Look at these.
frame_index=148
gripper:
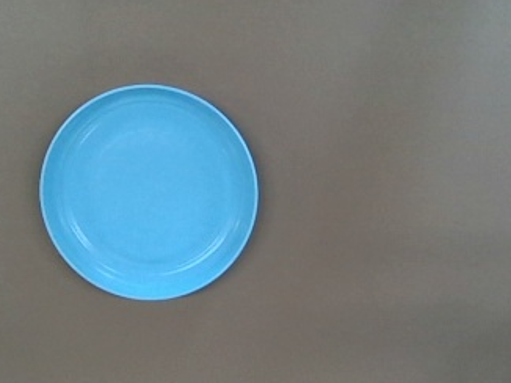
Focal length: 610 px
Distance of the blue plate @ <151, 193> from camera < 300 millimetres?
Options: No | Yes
No
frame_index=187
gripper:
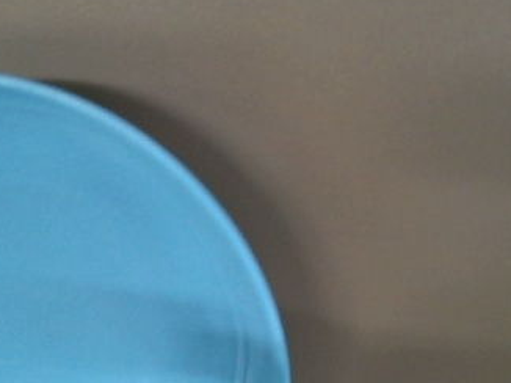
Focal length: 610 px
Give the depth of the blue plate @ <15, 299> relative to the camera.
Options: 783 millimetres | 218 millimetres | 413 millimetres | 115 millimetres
218 millimetres
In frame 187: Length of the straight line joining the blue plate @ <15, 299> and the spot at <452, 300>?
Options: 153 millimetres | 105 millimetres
153 millimetres
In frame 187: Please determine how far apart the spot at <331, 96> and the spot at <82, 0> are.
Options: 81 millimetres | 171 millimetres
81 millimetres
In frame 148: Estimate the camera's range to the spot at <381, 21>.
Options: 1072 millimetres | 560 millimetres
560 millimetres
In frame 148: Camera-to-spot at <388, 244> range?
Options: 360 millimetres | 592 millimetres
592 millimetres
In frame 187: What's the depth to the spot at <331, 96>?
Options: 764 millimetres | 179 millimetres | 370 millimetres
179 millimetres
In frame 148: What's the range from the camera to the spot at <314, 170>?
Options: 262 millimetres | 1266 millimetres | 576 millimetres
576 millimetres
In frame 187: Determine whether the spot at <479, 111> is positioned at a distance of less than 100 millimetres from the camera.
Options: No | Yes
No
